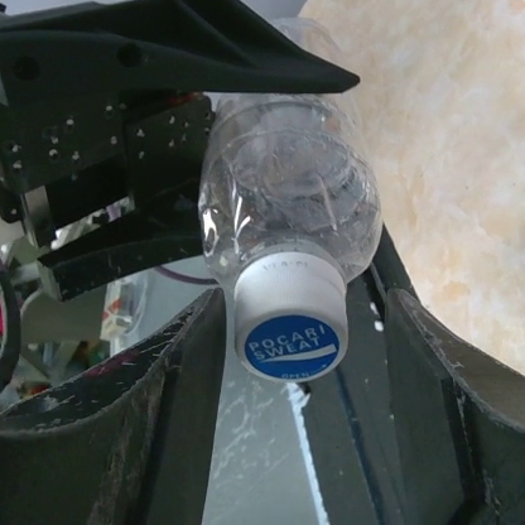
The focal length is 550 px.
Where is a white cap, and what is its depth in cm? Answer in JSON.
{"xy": [288, 300], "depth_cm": 13.3}
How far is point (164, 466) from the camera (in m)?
0.085
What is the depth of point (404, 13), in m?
0.509
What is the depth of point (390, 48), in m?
0.512
